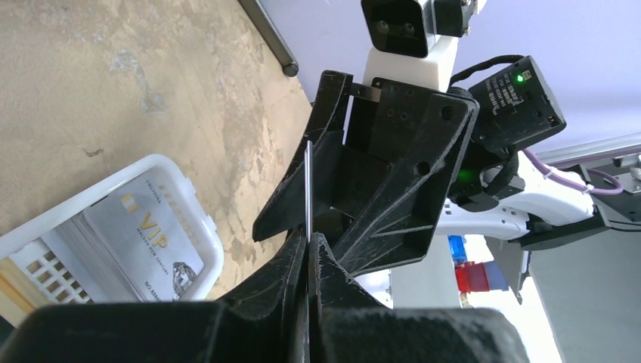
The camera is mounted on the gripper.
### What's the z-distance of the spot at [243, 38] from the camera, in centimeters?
46.5 centimeters.

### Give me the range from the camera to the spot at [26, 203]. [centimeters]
18.2 centimeters.

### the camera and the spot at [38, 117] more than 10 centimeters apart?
Yes.

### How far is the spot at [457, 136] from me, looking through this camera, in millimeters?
176 millimeters.

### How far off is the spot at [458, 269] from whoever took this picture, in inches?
104.6 inches.

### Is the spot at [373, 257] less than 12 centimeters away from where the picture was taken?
No.

